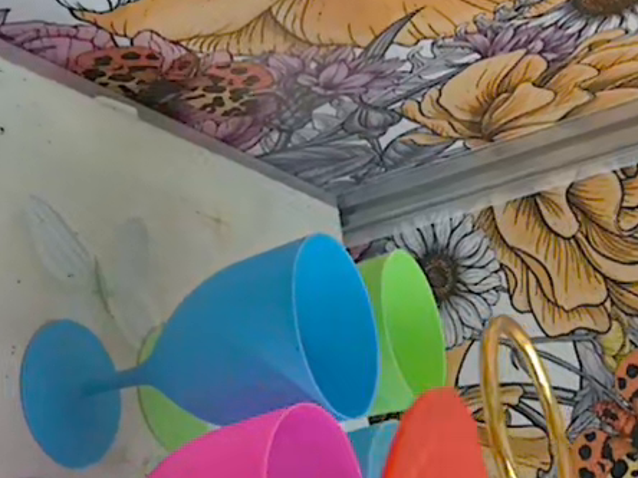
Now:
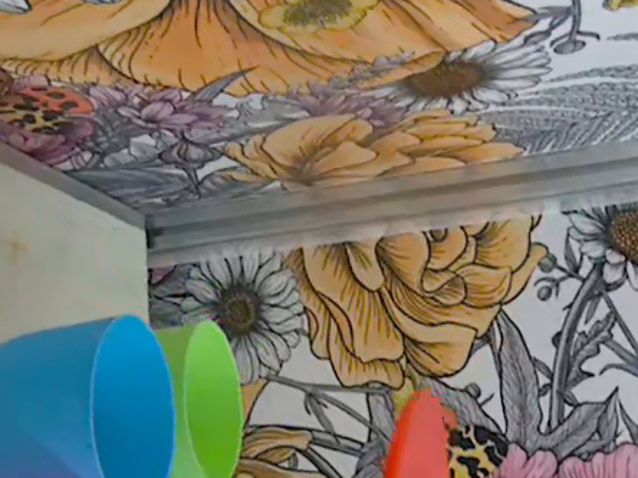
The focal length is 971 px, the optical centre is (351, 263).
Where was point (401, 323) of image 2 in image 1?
[601, 266]
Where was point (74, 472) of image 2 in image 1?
[289, 380]
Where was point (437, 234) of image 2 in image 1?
[628, 171]
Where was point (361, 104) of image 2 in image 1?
[531, 36]
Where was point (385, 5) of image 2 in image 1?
out of view
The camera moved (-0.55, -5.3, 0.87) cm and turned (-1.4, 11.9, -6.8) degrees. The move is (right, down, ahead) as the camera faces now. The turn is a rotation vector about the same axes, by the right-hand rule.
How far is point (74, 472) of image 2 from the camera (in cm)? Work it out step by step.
In image 1: (289, 380)
Lens distortion: small, but non-square pixels can throw off triangulation
Depth by eye: about 40.1 cm
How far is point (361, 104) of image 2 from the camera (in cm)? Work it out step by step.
In image 1: (531, 36)
Lens distortion: small, but non-square pixels can throw off triangulation
Depth by eye: about 67.3 cm
